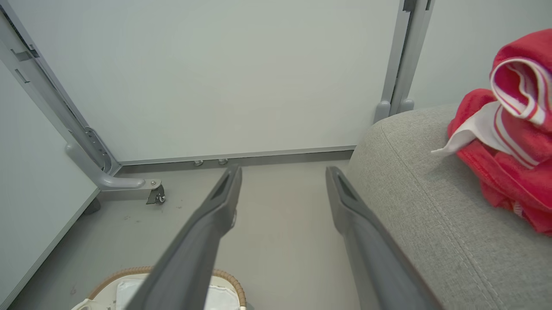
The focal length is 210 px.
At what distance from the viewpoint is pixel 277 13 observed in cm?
49.1

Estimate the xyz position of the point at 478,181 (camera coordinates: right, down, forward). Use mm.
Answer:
(220, 29, 221)

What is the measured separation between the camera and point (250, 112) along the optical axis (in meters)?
0.651

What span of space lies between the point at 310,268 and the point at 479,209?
1.273 feet

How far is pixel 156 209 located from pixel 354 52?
761 millimetres

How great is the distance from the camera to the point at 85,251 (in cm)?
59.8

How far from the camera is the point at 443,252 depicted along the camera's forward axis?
8.00 inches

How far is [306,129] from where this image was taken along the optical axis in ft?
2.253

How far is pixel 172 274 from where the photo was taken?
59mm

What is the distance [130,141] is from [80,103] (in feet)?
0.589

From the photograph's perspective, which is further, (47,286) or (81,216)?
(81,216)

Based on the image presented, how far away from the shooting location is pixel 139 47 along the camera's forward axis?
0.538m

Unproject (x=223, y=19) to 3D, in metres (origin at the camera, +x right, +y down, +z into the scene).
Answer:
(-0.124, -0.324, 0.499)

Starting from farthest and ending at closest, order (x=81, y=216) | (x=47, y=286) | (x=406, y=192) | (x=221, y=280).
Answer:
(x=81, y=216) → (x=47, y=286) → (x=221, y=280) → (x=406, y=192)

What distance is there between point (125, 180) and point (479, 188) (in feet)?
2.792

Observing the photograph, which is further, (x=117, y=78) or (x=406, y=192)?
(x=117, y=78)

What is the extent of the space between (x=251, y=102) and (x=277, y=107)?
0.079 meters

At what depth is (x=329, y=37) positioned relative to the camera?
521 millimetres

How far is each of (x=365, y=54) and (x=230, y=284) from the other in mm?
604

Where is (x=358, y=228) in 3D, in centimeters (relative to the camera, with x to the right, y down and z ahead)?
(2.8, 2.6, 7.3)

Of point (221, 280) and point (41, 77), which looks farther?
point (41, 77)

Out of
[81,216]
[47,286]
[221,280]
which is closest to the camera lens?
[221,280]

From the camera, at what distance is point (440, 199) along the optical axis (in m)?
0.231
